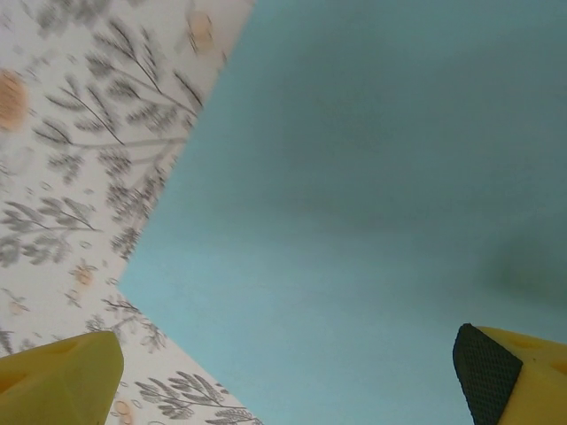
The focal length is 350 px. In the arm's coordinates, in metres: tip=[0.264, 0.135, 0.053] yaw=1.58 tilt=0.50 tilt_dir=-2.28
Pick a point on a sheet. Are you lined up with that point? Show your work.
Sheet: pixel (372, 177)
Where the gripper would land: (328, 295)
Offset right in the picture ~ 0.016 m
Offset up in the picture ~ 0.044 m
Picture right, in the arm's axes = (cos(yaw), sin(yaw)) = (cos(1.58), sin(1.58)) = (-0.009, 1.000)
Picture up, in the arm's axes = (-sin(yaw), cos(yaw)) = (-1.000, -0.009)
Move = offset right * picture right + offset up * picture up = 0.016 * (-0.009, 1.000) + 0.044 * (-1.000, -0.009) = (-0.044, 0.016) m
Goal = tip + move = (0.264, 0.135) + (-0.044, 0.016) = (0.220, 0.151) m
Distance to move = sqrt((-0.044)**2 + 0.016**2) = 0.047 m
Lined up (within 0.02 m)? 0.047 >= 0.02, so no
